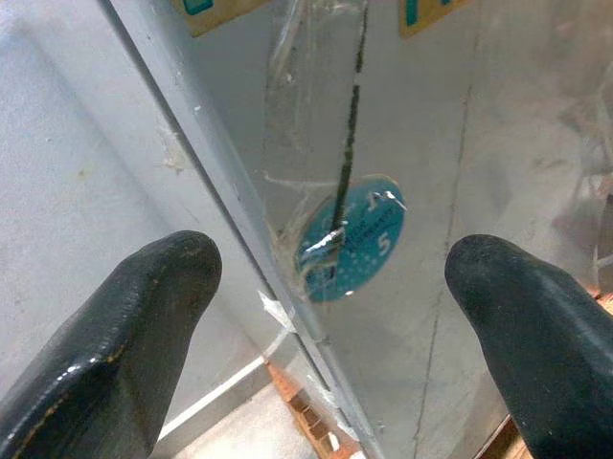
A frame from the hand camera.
Q: The round teal sticker is how far from the camera? Use metres. Answer "can't see it" if you can't see it.
A: 0.199
Q: depth of the spot at pixel column 338, row 67
Use metres.
A: 0.150
Q: the camera and the spot at pixel column 301, row 86 more than 0.2 m apart?
A: Nope
